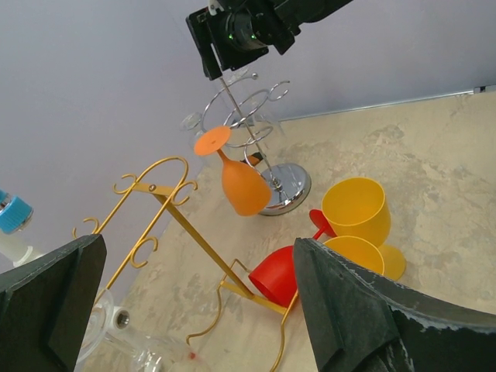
The remaining forward travel before the fingers are even with the gold rack at (165,193) is 0.17m.
Lining my fingers up with the gold rack at (165,193) takes a sideways move of 0.05m left.
